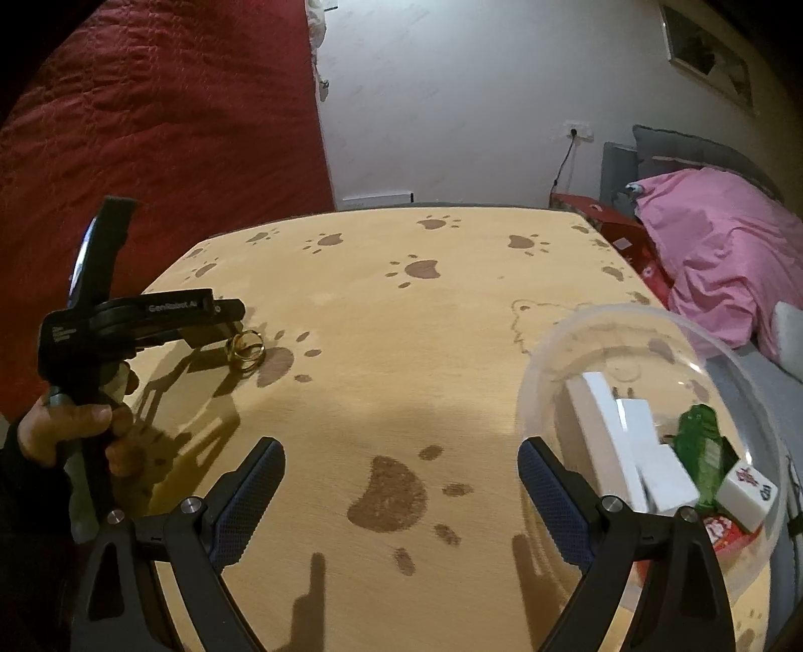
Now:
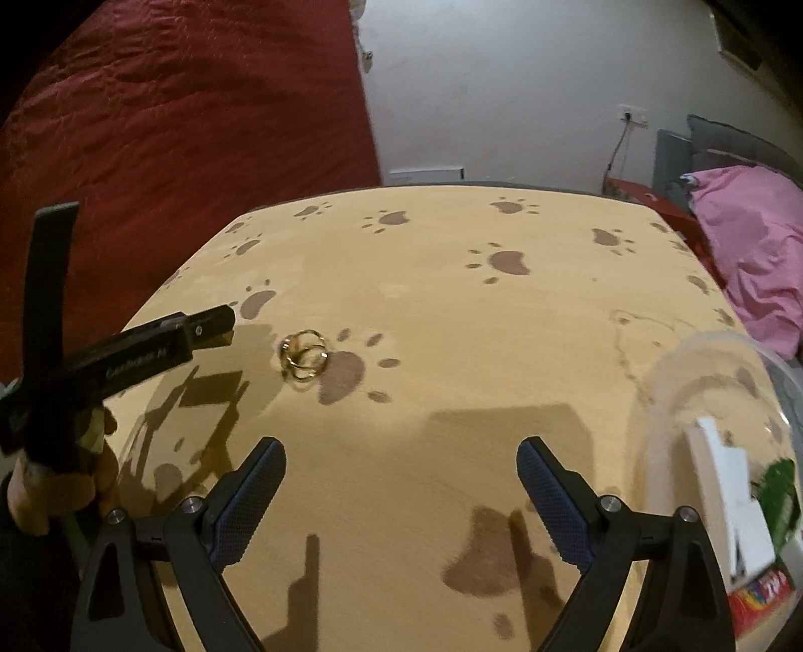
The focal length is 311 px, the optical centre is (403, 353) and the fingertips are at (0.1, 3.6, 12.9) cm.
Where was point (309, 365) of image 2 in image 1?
[250, 358]
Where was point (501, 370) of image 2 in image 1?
[404, 353]
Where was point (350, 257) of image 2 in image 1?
[289, 274]
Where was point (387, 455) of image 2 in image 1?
[306, 421]
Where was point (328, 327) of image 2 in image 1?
[267, 330]
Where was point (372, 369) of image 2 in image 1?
[299, 358]
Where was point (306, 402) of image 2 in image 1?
[247, 386]
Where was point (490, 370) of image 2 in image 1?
[394, 354]
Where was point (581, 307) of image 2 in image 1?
[483, 300]
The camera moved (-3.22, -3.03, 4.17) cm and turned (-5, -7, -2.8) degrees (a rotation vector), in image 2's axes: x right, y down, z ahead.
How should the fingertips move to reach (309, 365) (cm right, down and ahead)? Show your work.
In image 1: (250, 358)
Lens distortion: small
With the camera's turn undone = (250, 358) rotated by (5, 7, 2.8) degrees = (295, 325)
Parallax in y = 325 - 365 = -40 px
Pixels from centre = 325 - 353 = -28 px
Depth = (focal length * move down - pixels from centre * move ahead) / parallax = (311 * (-3.03) - (-28) * 4.17) / (-40) = (-942.33 - (-116.76)) / (-40) = -825.57 / (-40) = 20.6 cm
Right of the camera ≈ -6.4 cm
Down from the camera ≈ 0.8 cm
From the fingertips = (right, down, depth) - fingertips = (-6.4, 0.8, 20.6) - (0.1, 3.6, 12.9) = (-6.5, -2.8, 7.7) cm
Would the fingertips close on that exact spot? no
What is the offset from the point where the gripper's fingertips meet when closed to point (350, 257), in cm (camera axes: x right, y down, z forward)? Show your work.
In image 1: (289, 274)
Lens distortion: too large to triangulate
Depth ≈ 31.0 cm
Right of the camera ≈ -5.5 cm
Down from the camera ≈ -10.1 cm
From the fingertips = (right, down, depth) - fingertips = (-5.5, -10.1, 31.0) - (0.1, 3.6, 12.9) = (-5.6, -13.7, 18.1) cm
Would the fingertips close on that exact spot? no
